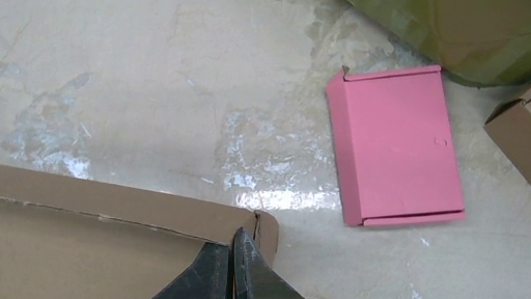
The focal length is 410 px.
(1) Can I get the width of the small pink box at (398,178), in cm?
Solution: 9.2
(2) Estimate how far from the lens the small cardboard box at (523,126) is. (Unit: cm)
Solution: 30.6
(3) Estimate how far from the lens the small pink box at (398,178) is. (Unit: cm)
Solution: 32.9
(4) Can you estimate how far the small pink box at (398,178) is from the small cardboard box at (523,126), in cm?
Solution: 9.7
